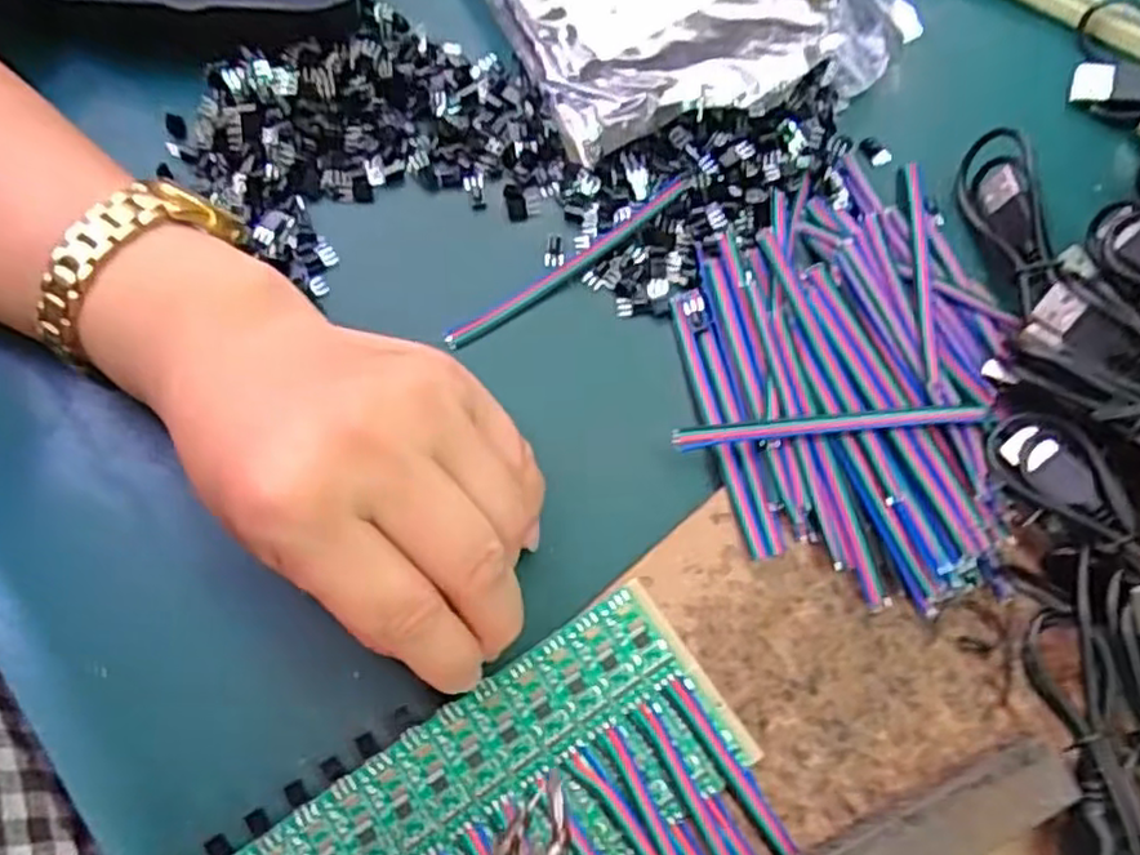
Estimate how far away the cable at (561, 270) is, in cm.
29.1
